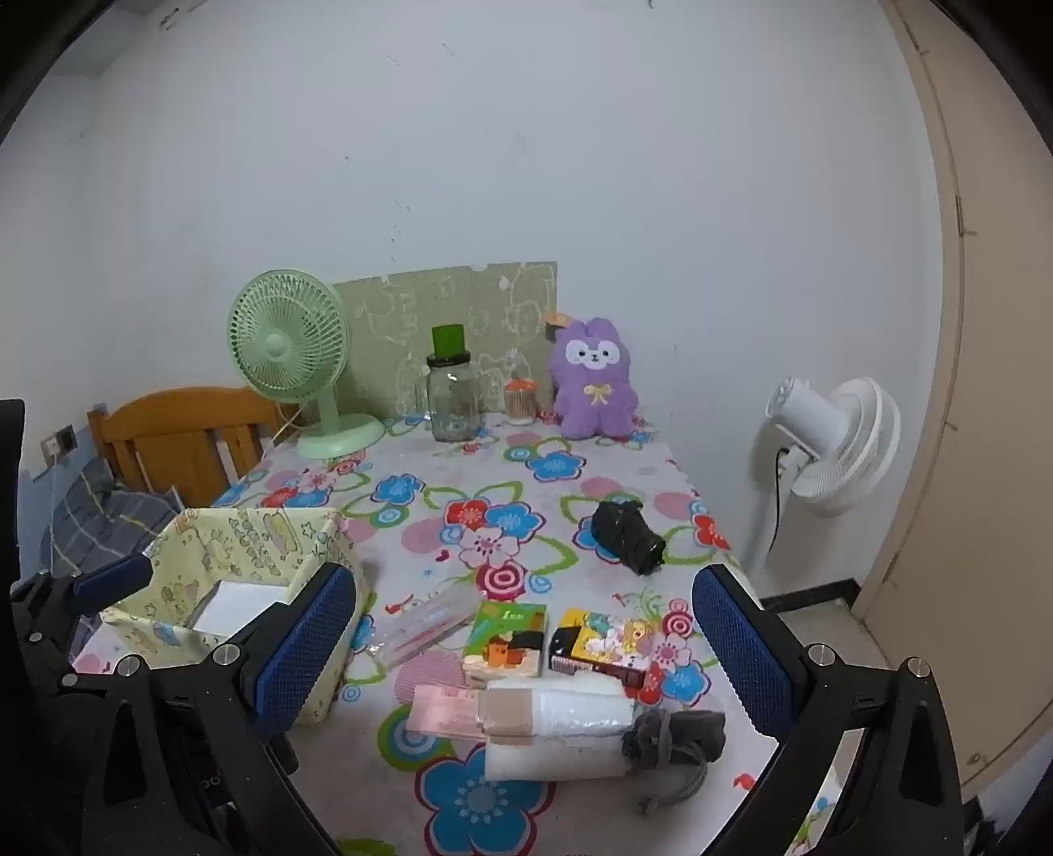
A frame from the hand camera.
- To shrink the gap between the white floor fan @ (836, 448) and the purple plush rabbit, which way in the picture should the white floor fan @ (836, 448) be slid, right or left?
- Left.
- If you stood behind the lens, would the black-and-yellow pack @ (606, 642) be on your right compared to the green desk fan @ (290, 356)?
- Yes.
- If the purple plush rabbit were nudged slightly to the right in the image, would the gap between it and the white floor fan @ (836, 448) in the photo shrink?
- Yes.
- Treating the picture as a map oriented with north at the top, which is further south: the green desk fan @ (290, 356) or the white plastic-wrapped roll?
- The white plastic-wrapped roll.
